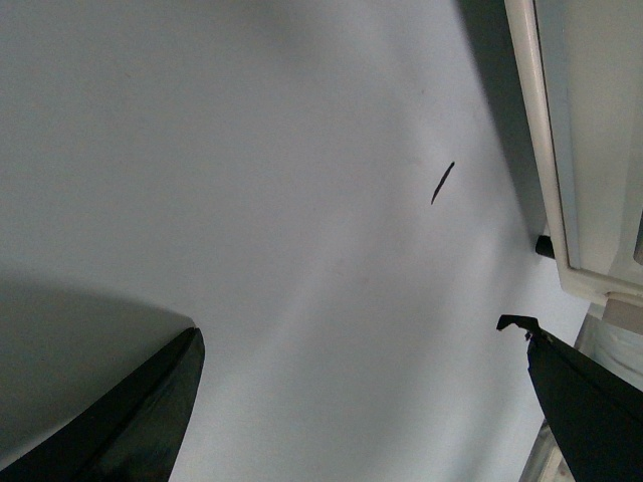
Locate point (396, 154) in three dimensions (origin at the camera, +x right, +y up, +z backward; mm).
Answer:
(27, 33, -142)

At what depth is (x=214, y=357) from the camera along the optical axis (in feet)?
0.348

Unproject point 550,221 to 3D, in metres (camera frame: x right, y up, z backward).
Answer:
(0.131, 0.015, -0.228)

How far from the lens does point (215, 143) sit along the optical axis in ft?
0.295

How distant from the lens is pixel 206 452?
0.368ft

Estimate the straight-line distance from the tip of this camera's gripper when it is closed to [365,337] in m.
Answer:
0.061

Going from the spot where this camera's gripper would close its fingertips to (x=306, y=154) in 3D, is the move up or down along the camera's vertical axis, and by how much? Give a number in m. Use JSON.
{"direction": "up", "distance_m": 0.047}

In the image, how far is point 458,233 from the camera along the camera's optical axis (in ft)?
0.662

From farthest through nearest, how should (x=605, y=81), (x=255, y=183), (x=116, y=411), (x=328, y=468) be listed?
1. (x=328, y=468)
2. (x=605, y=81)
3. (x=255, y=183)
4. (x=116, y=411)

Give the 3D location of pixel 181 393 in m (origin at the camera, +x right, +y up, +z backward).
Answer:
(-0.030, -0.031, -0.085)

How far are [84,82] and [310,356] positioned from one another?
0.102m

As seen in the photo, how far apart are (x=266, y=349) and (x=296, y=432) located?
0.042 meters

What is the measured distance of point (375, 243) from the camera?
0.484 feet

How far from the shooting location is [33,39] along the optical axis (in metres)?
0.063

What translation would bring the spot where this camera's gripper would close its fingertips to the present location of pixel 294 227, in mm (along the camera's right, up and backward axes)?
(-16, 27, -13)

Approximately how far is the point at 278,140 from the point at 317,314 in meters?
0.060

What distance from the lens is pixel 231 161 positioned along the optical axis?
0.094m

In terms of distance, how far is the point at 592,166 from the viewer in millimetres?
166

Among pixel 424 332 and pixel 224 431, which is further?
pixel 424 332

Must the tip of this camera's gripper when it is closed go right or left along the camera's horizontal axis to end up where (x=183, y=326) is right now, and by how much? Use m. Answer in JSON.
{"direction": "left", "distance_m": 0.042}

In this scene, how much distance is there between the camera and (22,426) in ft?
0.251

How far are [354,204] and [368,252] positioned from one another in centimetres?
2.2

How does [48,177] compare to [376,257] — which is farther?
[376,257]

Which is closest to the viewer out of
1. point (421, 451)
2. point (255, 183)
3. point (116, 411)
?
point (116, 411)

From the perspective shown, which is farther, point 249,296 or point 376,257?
point 376,257

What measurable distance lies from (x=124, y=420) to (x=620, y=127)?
0.172m

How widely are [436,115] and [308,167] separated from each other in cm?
7.0
